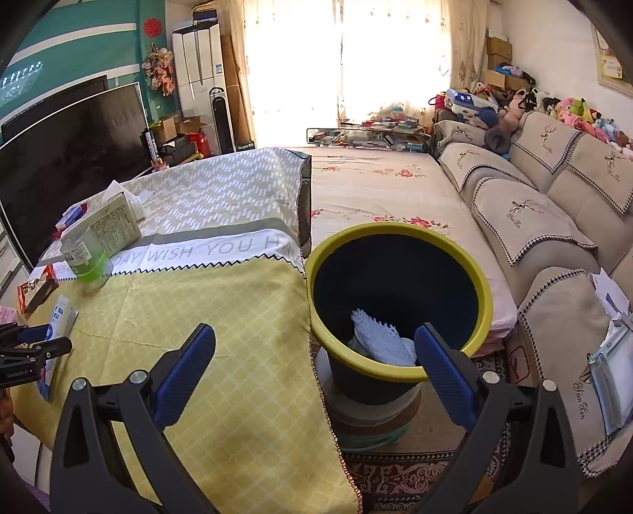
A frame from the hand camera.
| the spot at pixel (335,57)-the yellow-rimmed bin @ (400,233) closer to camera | The yellow-rimmed bin @ (400,233). |
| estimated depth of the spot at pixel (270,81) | 2.19 m. |
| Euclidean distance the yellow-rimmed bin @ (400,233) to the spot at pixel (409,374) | 0.21 m. |
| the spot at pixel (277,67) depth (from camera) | 2.06 m. |
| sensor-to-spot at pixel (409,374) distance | 0.18 m. |
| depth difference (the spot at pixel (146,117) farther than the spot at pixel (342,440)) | 1.00 m. |
